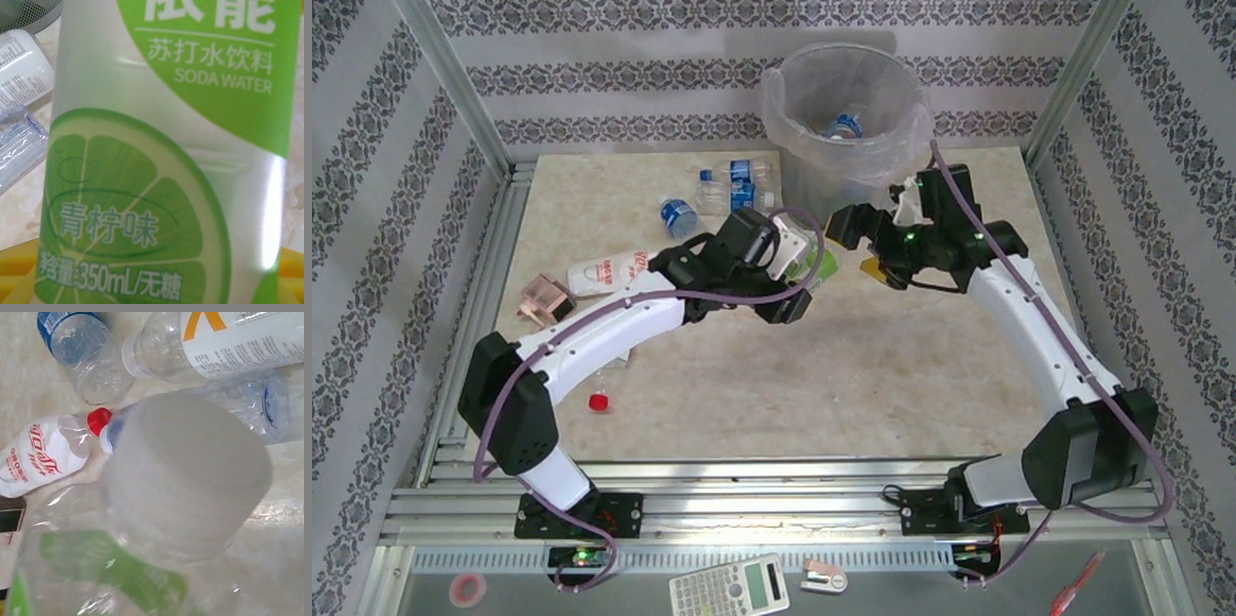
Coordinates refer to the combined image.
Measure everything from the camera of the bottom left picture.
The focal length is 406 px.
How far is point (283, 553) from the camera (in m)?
0.313
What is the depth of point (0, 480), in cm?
56.5
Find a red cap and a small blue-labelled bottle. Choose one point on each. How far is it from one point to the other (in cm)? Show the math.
Red cap: pixel (99, 420), depth ≈ 43.2 cm
Small blue-labelled bottle: pixel (75, 337), depth ≈ 41.4 cm
Offset in the image plane ≈ 8.5 cm
Depth offset = 43.2 − 41.4 = 1.8 cm
Distance = √(offset in the image plane² + depth offset²) = √(8.5² + 1.8²) = 8.7 cm
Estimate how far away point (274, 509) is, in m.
0.315
